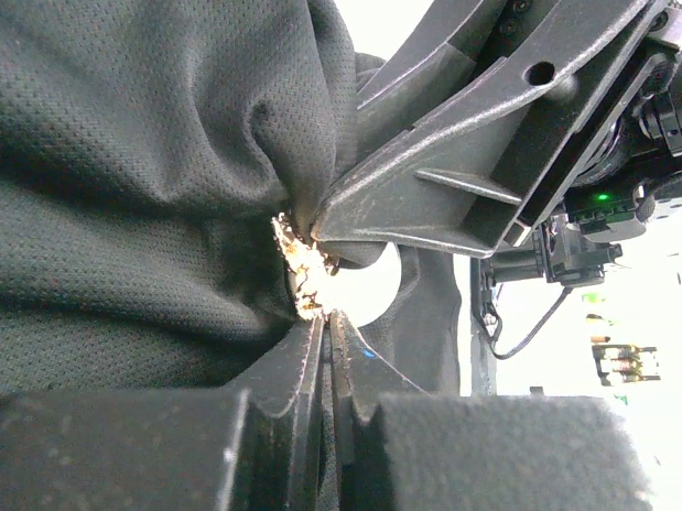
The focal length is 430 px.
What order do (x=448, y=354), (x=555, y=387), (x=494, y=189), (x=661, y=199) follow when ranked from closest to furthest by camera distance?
1. (x=494, y=189)
2. (x=661, y=199)
3. (x=448, y=354)
4. (x=555, y=387)

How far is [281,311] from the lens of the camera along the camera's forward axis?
135 millimetres

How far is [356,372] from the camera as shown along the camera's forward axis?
8.6 centimetres

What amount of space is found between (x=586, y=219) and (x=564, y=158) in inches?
5.12

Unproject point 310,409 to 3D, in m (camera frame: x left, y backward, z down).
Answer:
(0.005, -0.063, 0.023)

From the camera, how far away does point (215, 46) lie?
11.0 cm

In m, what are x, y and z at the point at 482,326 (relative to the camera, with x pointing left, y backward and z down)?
(-0.152, -0.468, 0.077)

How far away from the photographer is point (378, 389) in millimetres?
79

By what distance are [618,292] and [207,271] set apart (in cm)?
299.2

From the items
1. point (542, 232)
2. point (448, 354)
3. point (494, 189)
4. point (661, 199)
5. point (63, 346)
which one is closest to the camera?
point (63, 346)

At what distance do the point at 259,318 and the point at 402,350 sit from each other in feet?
0.435

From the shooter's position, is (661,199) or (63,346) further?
(661,199)

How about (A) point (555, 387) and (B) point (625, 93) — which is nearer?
(B) point (625, 93)

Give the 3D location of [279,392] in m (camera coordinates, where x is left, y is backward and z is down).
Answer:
(0.011, -0.075, 0.024)

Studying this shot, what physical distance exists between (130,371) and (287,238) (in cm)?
5.7

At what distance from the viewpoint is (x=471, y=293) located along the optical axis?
0.468 meters

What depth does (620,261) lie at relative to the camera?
0.433 metres

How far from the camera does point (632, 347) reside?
7.836ft

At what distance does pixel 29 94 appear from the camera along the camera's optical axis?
0.074 metres

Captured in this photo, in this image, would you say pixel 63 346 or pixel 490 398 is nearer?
pixel 490 398

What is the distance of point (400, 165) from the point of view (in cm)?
12.4

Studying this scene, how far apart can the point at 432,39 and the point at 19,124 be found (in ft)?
0.412

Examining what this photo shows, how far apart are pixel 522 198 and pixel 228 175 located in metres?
0.101
